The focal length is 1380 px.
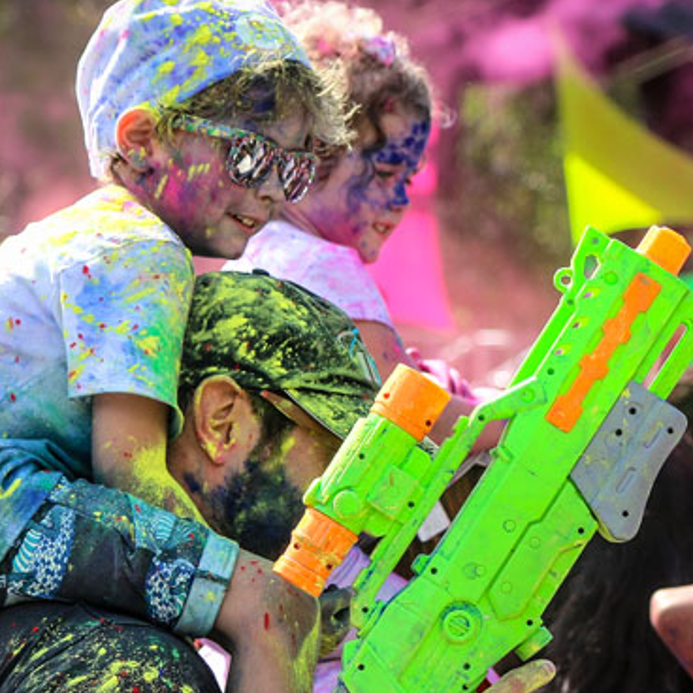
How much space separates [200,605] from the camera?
4.58 ft

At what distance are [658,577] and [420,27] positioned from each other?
7.50 meters

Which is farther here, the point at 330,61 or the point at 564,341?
the point at 330,61

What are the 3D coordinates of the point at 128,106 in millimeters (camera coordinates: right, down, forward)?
(-256, -280, 1658)

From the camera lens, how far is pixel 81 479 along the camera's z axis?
4.93ft

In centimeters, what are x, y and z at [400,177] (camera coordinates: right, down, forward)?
(10, -31, 258)

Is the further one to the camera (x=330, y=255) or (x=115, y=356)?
(x=330, y=255)

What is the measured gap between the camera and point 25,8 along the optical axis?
1322cm

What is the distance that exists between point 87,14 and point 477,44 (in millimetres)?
5649

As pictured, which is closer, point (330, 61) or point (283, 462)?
point (283, 462)

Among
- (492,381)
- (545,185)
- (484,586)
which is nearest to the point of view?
(484,586)

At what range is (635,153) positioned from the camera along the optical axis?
9.07 metres

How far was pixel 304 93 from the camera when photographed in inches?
67.3

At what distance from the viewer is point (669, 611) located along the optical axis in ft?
7.81

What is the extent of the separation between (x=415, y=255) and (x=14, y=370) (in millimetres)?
6962

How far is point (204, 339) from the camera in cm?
156

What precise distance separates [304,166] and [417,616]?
605 mm

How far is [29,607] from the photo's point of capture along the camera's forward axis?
1.44 meters

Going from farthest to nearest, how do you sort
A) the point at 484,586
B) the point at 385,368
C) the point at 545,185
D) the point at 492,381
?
the point at 545,185
the point at 492,381
the point at 385,368
the point at 484,586

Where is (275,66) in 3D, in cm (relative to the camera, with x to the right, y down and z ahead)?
(-8, -33, 167)

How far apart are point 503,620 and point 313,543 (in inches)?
9.1

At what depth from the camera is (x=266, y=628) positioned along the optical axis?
141cm

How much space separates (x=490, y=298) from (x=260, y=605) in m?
15.1
